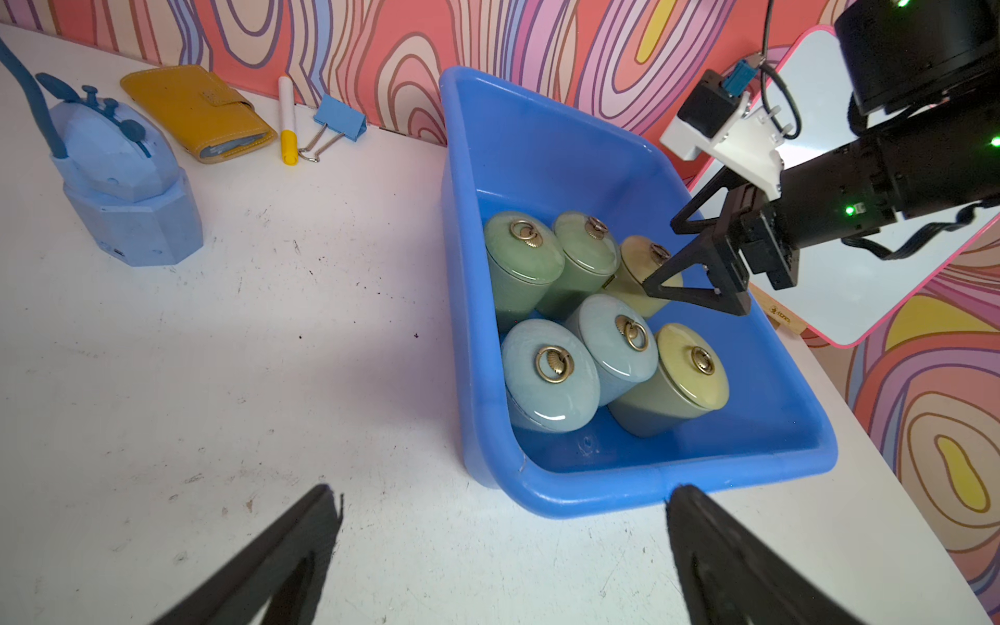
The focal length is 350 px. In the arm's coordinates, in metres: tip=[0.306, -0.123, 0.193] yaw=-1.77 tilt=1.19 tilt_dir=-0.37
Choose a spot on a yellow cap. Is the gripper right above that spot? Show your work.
Yellow cap: at (289, 144)
Going straight down, the gripper lands at: (390, 568)
Error right in the image: about -0.172 m
Error up in the image: about 0.332 m
Image right, in the arm's axes = (cos(yaw), sin(yaw)) = (cos(-1.77), sin(-1.77)) = (-0.198, -0.980)
Image up, in the arm's axes = (-sin(yaw), cos(yaw)) = (0.980, -0.198)
Move = error right * image right + error up * image up = -0.172 * (-0.198, -0.980) + 0.332 * (0.980, -0.198) = (0.359, 0.103) m
New position = tip + move = (0.306, -0.123) + (0.359, 0.103) = (0.665, -0.020) m
Length of the move = sqrt(0.359^2 + 0.103^2) = 0.373 m
Lined up (within 0.02 m)? 0.373 >= 0.02, so no
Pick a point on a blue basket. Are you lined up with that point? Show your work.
Blue basket: at (539, 159)
Going straight down, the gripper lands at: (390, 568)
Error right in the image: about 0.096 m
Error up in the image: about 0.398 m
Image right, in the arm's axes = (cos(yaw), sin(yaw)) = (cos(-1.77), sin(-1.77)) = (-0.198, -0.980)
Image up, in the arm's axes = (-sin(yaw), cos(yaw)) = (0.980, -0.198)
Move = error right * image right + error up * image up = 0.096 * (-0.198, -0.980) + 0.398 * (0.980, -0.198) = (0.371, -0.173) m
New position = tip + move = (0.306, -0.123) + (0.371, -0.173) = (0.677, -0.296) m
Length of the move = sqrt(0.371^2 + (-0.173)^2) = 0.409 m
Lined up (within 0.02 m)? 0.409 >= 0.02, so no
